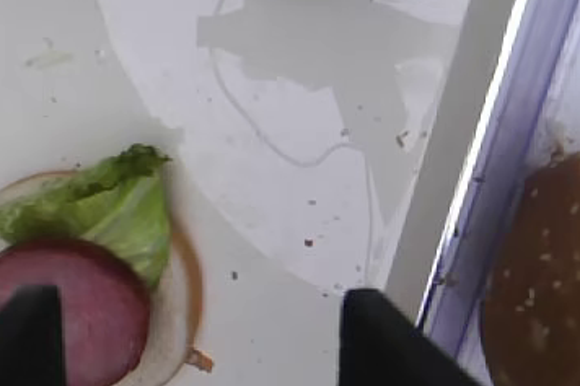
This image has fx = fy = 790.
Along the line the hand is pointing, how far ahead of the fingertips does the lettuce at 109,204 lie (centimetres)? approximately 13.4 cm
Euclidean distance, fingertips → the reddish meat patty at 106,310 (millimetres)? approximately 154 mm
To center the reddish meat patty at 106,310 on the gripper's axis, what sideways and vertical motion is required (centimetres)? 3.2 cm left and 8.0 cm down
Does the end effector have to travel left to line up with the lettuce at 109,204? yes
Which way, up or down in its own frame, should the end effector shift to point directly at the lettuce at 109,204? down
